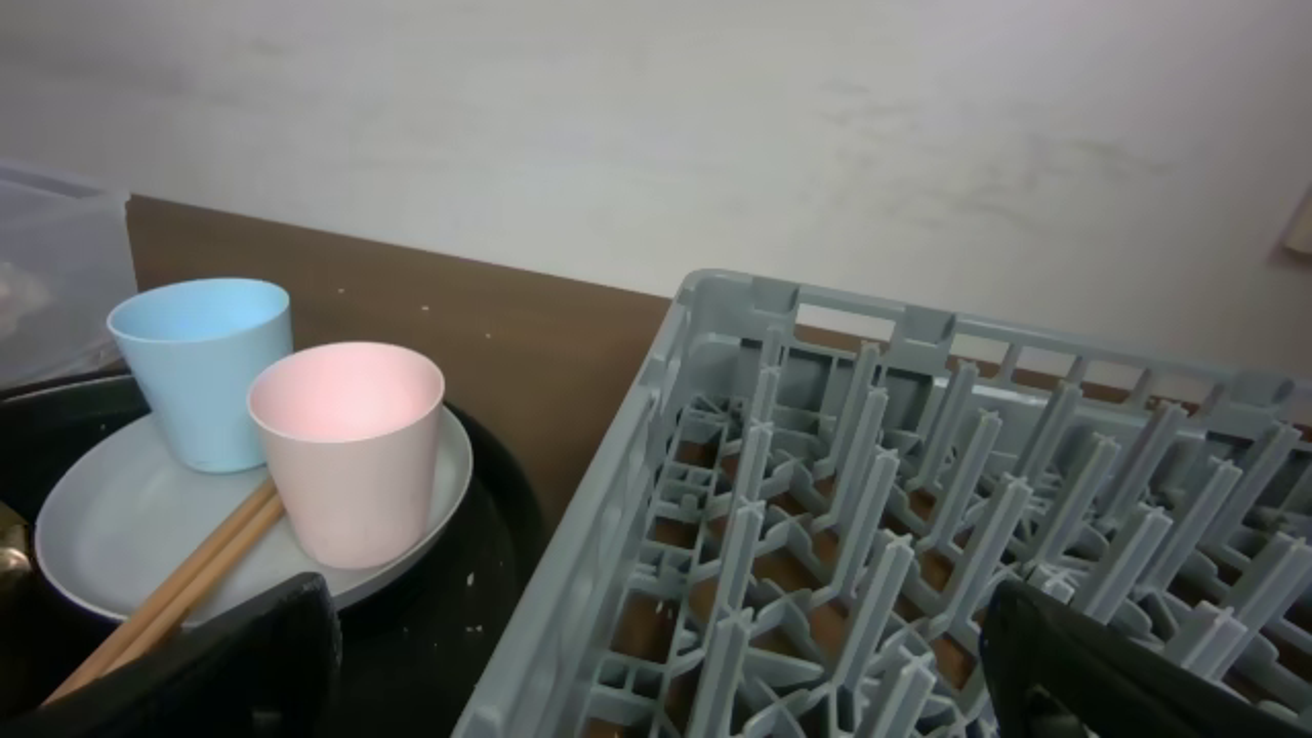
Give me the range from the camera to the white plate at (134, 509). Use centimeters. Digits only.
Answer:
32.2
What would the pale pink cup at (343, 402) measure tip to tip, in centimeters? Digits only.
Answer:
10.1
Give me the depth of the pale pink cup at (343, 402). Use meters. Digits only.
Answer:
0.314
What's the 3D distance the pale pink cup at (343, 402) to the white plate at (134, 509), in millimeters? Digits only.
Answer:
119
